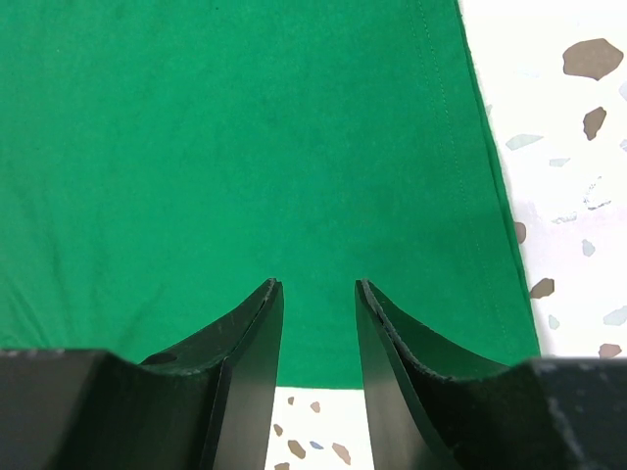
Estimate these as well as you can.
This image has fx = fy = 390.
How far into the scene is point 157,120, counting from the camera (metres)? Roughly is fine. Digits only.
0.26
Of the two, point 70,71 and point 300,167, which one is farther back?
point 70,71
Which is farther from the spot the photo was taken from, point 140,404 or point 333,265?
point 333,265
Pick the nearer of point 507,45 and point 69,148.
point 507,45
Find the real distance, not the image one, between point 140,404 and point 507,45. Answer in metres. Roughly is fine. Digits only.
0.19
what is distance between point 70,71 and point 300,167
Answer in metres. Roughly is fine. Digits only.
0.20
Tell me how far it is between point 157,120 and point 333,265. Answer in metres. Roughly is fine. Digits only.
0.15
